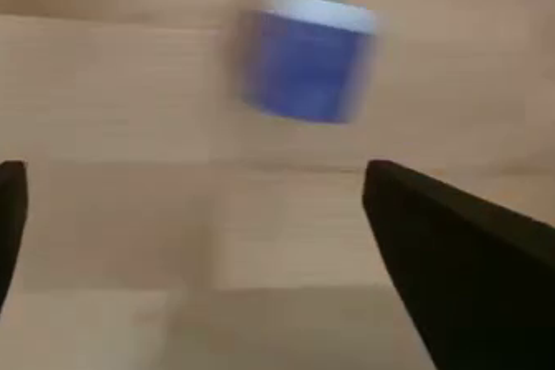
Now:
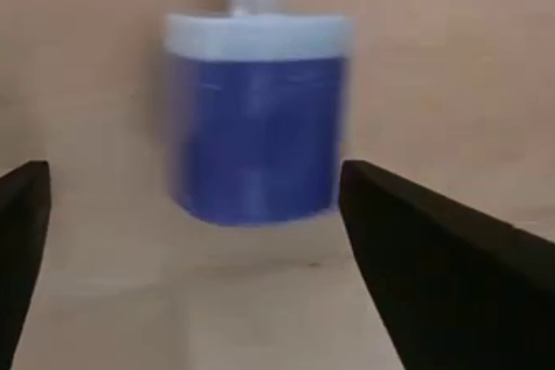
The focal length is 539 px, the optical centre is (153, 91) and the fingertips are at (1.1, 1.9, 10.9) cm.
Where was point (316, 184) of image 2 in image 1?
[332, 104]
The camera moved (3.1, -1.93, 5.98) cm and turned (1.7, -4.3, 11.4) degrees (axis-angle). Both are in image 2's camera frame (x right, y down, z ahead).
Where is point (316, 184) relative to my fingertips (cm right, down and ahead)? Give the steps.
Same point in image 1: (332, 104)
Lens distortion: small
With the camera's turn undone = (332, 104) rotated by (-1.7, 4.3, -11.4) degrees = (379, 80)
Shift in y = 80 - 184 = -104 px
Pixels from centre = 80 - 91 = -11 px
Depth = (focal length × move down - pixels from centre × move ahead) / shift = (539 × (-1.93) - (-11) × 5.98) / (-104) = (-1040.27 - (-65.78)) / (-104) = -974.49 / (-104) = 9.4 cm
Right of the camera = (x - centre x) × depth / focal length = (316 - 153) × 9.4 / 539 = 2.8 cm
Down from the camera = (y - centre y) × depth / focal length = (184 - 91) × 9.4 / 539 = 1.6 cm
From the fingertips = (right, down, depth) - fingertips = (2.8, 1.6, 9.4) - (1.1, 1.9, 10.9) = (1.7, -0.3, -1.5) cm
If I closed now, would that point be between the fingertips? yes
